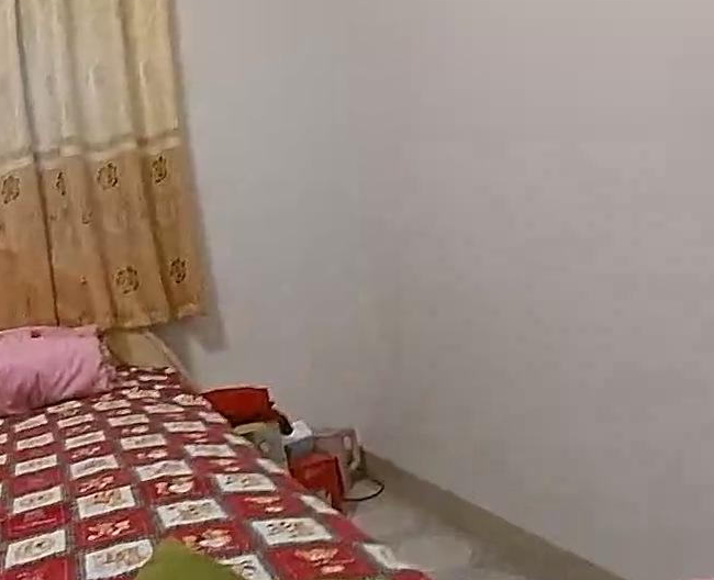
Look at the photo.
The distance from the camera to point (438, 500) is 6.4ft.
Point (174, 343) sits 7.1ft from the camera.
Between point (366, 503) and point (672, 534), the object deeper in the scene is point (366, 503).
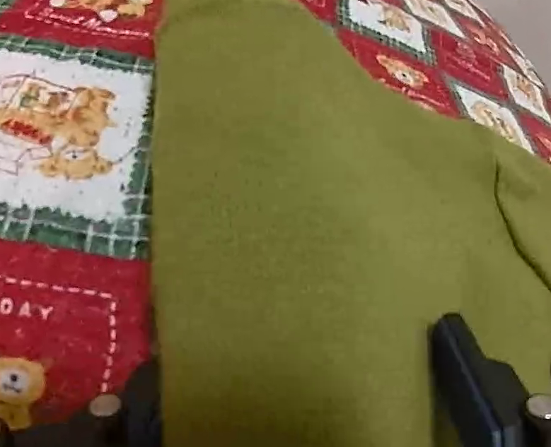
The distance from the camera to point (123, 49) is 0.6ft.
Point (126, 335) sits 0.4ft from the camera.
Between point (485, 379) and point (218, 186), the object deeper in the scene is point (218, 186).
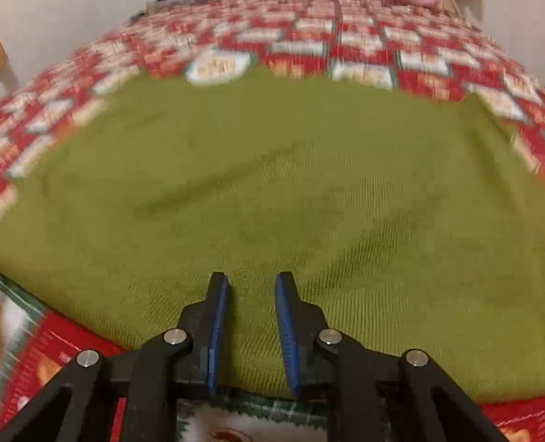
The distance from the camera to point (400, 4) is 2.6ft.
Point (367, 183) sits 0.5ft from the camera.
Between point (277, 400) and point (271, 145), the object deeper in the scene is point (271, 145).
